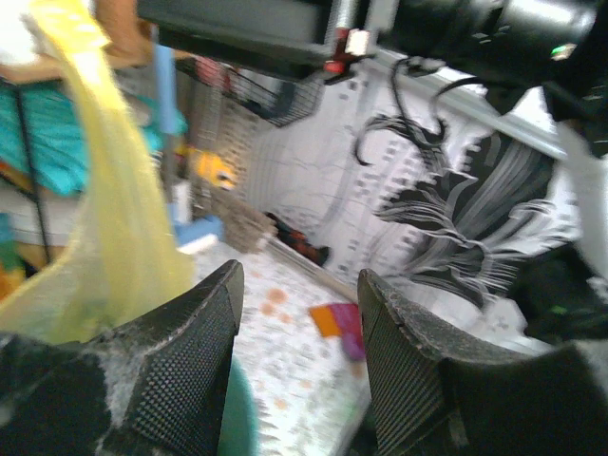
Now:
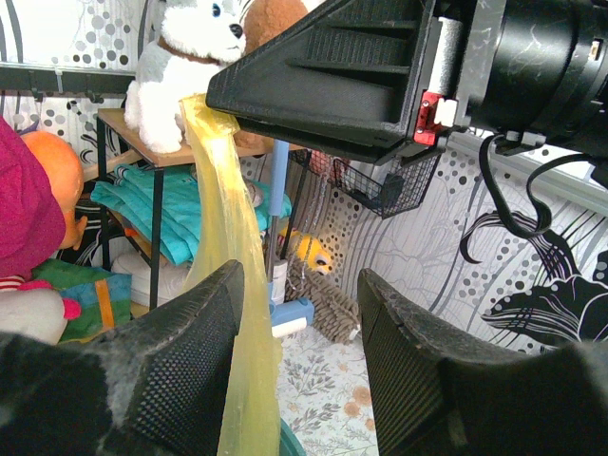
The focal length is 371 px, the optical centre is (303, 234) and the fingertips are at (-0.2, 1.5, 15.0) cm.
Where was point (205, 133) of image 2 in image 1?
[69, 46]
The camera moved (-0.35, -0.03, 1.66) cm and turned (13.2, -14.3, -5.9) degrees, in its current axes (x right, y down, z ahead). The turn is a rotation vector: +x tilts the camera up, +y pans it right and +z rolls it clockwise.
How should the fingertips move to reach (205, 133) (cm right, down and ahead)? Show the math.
In image 1: (69, 46)
Lens distortion: small, but there's too little parallax to triangulate reliably
Estimated depth ≈ 16.1 cm
Right of the camera = (x - centre x) · depth / focal length = (205 - 303) · 16.1 / 371 = -4.3 cm
Down from the camera = (y - centre y) · depth / focal length = (133 - 234) · 16.1 / 371 = -4.4 cm
Offset = (right, down, depth) - fingertips = (-4.3, -4.4, 16.1) - (-0.2, 1.5, 15.0) = (-4.1, -5.9, 1.1) cm
If I closed now, would that point be between the fingertips? no
